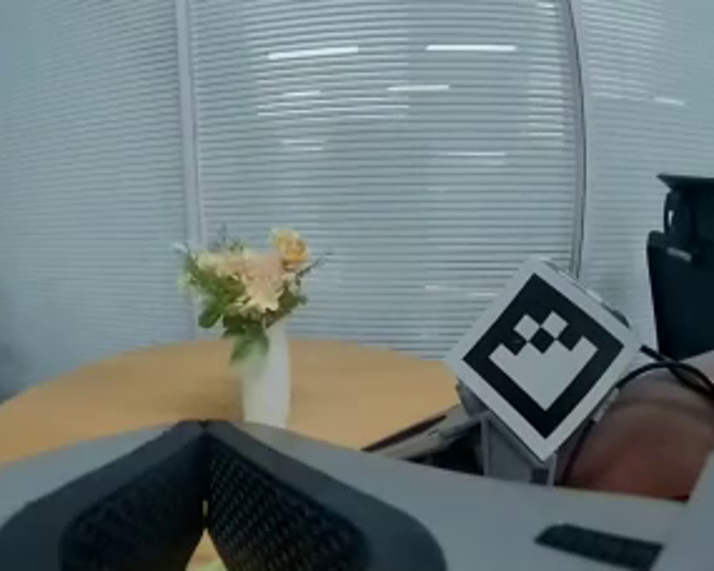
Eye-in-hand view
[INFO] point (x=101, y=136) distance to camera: 35.3 inches
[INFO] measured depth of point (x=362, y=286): 43.9 inches
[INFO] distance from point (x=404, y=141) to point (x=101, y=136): 35.3 inches
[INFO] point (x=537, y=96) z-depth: 40.6 inches
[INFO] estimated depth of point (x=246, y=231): 40.6 inches
